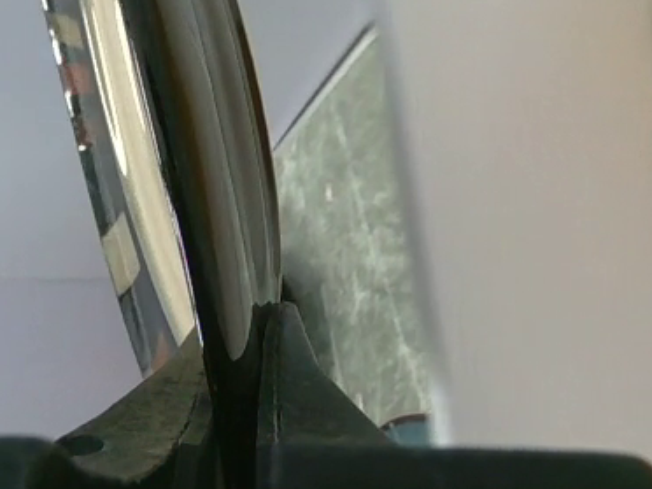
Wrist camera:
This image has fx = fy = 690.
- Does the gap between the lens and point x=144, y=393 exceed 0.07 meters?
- Yes.
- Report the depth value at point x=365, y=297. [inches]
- I'd say 22.9 inches.
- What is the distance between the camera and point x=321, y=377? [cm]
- It's roughly 9.9 centimeters from the lens.
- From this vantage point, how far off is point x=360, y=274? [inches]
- Its depth is about 23.2 inches.
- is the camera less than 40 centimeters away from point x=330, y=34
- No.
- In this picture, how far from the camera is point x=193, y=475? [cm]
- Roughly 6.5 centimeters.
